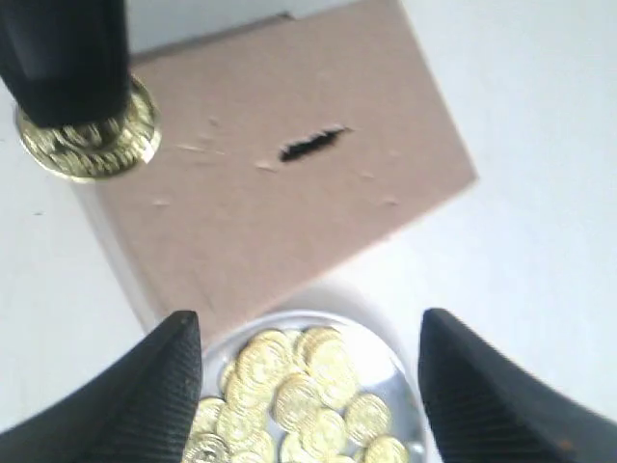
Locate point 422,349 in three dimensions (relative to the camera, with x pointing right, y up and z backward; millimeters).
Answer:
(28, -33, -116)

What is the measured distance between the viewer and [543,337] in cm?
44.2

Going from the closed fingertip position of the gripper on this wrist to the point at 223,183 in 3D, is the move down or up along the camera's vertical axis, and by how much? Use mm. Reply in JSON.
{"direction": "up", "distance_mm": 48}

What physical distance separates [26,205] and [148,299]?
136mm

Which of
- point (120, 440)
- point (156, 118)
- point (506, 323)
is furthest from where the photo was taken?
point (506, 323)

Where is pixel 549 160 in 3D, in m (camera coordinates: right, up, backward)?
(0.244, 0.053, -0.484)

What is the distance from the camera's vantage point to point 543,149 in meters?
0.484

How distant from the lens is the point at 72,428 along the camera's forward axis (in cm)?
6.8

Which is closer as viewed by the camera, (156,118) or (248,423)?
(156,118)

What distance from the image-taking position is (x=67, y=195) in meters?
0.304

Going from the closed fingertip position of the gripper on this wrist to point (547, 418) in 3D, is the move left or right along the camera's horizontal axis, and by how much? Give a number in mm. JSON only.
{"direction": "right", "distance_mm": 34}

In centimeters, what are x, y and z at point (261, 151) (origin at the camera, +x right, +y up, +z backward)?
(-2.3, 3.2, -24.5)

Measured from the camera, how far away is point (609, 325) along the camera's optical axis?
1.573 feet

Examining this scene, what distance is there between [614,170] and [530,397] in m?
0.540

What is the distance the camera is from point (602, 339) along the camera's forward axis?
0.472m

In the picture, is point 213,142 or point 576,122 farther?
point 576,122

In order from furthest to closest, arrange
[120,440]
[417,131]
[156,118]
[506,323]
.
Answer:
1. [506,323]
2. [417,131]
3. [156,118]
4. [120,440]

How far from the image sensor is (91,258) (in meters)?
0.302

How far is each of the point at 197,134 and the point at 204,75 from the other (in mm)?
32

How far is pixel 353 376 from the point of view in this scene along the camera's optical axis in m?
0.353

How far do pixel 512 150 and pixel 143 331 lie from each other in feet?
1.216

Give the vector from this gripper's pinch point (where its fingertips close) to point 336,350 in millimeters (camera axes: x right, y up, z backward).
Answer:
(20, -67, -228)

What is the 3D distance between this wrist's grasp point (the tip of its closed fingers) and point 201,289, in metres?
0.112

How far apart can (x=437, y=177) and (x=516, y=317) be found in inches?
8.63

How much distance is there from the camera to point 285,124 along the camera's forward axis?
0.829 ft

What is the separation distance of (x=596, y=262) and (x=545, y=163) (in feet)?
0.374

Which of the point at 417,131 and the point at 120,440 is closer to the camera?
the point at 120,440
